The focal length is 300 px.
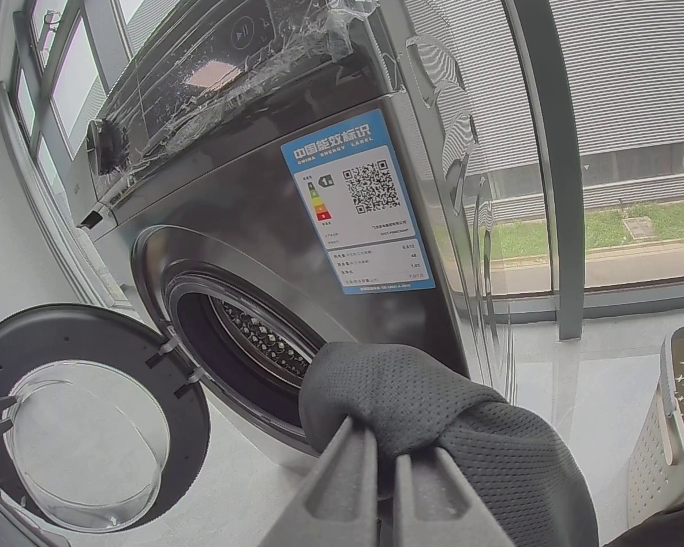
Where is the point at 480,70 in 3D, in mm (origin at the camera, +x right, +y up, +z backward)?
(309, 464, -549)

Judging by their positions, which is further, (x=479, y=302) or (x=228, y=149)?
(x=479, y=302)

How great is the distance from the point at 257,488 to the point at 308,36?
96.0 cm

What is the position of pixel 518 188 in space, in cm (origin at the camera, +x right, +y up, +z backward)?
(44.7, 21.3, -66.3)

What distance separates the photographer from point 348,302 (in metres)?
0.22

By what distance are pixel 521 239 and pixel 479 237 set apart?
0.57 m

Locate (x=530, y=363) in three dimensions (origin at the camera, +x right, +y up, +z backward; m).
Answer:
(0.511, -0.260, -0.721)

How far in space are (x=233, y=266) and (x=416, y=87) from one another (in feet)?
0.72

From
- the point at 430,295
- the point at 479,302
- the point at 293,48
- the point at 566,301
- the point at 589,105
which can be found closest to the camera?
the point at 293,48

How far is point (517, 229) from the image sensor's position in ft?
2.38

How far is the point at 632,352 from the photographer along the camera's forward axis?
1.869 ft

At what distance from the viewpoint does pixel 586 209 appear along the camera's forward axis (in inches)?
24.59

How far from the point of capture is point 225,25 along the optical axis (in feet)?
0.44

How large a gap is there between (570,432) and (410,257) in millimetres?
691

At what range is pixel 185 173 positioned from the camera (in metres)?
0.22

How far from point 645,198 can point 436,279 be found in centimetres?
81.9

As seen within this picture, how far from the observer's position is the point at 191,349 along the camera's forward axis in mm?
487

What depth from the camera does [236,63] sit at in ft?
0.46

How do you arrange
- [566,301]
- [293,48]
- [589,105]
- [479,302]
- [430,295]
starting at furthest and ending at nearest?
[566,301], [589,105], [479,302], [430,295], [293,48]

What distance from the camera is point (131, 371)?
0.45 metres

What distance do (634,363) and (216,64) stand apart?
98.4 cm

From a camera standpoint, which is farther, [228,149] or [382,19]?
[228,149]

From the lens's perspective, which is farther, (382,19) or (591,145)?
(591,145)
